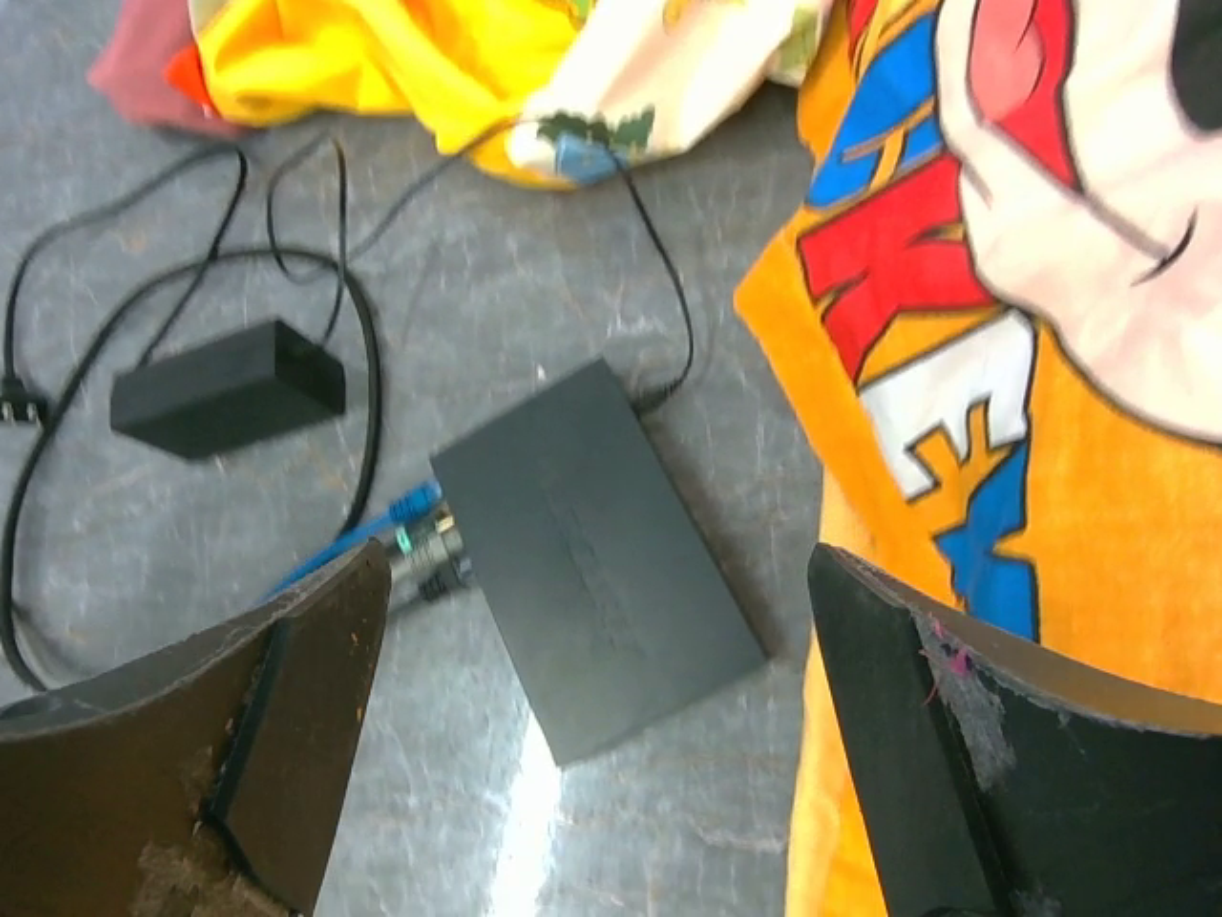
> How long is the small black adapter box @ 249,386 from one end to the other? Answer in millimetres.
117 millimetres
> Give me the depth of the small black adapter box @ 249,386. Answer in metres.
0.371 metres
